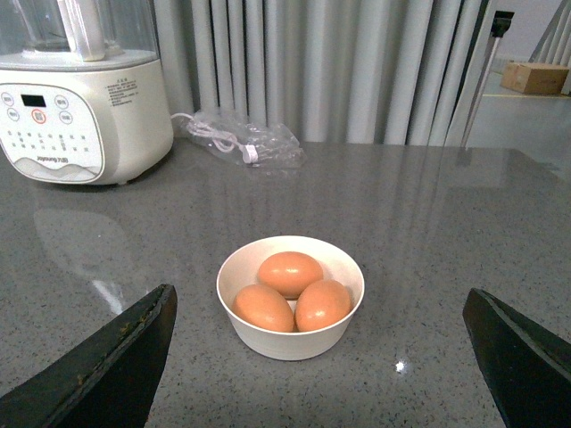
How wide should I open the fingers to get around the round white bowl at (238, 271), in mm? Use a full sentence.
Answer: The breadth of the round white bowl at (238, 271) is about 112 millimeters.
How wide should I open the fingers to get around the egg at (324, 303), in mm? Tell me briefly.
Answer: The breadth of the egg at (324, 303) is about 45 millimeters.
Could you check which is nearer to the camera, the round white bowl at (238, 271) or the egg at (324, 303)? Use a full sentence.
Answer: Between the egg at (324, 303) and the round white bowl at (238, 271), the nearer to the camera turns out to be the egg.
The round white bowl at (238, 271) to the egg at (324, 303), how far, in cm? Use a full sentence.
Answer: The vector from the round white bowl at (238, 271) to the egg at (324, 303) has a length of 8.9 centimeters.
